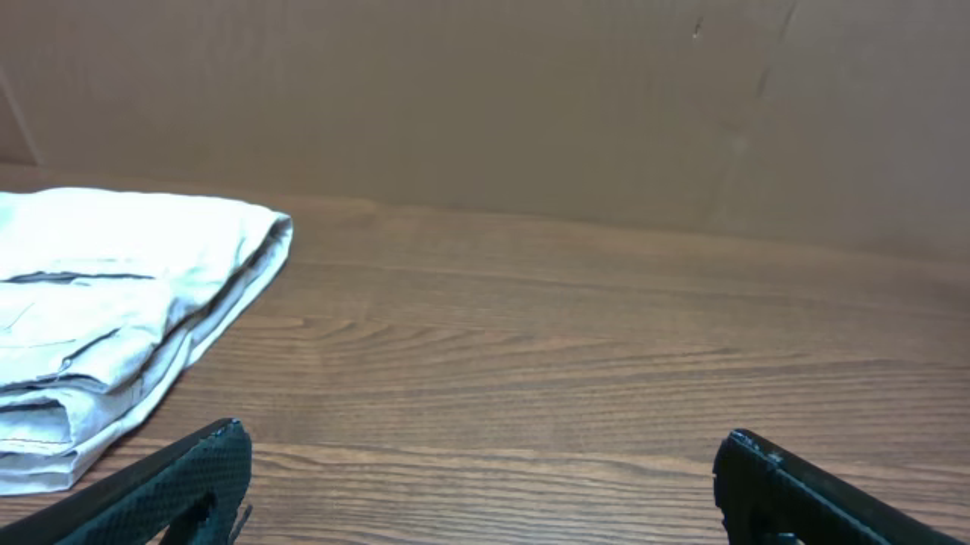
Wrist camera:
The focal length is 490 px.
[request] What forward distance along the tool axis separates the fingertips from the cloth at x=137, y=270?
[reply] 22.3 centimeters or so.
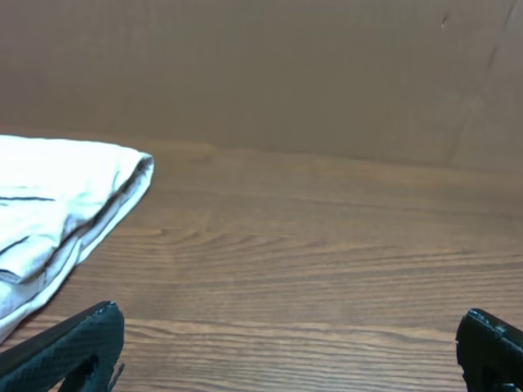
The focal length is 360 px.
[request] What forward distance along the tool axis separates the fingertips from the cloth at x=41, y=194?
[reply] 22.3 centimeters or so.
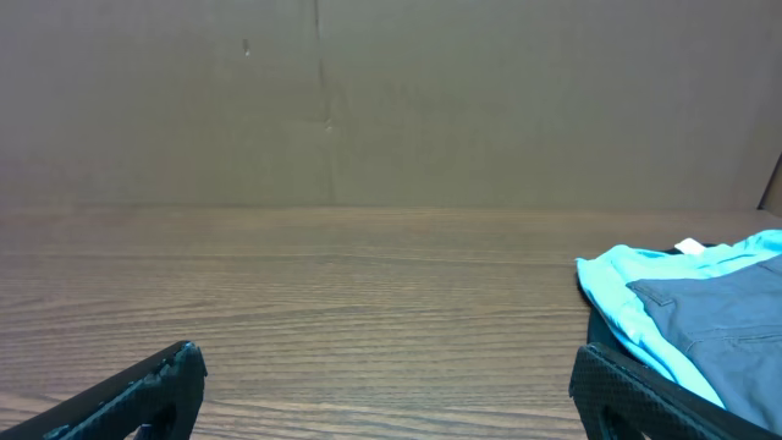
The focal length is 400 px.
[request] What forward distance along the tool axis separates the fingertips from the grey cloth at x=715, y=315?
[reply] 20.6 centimeters or so.
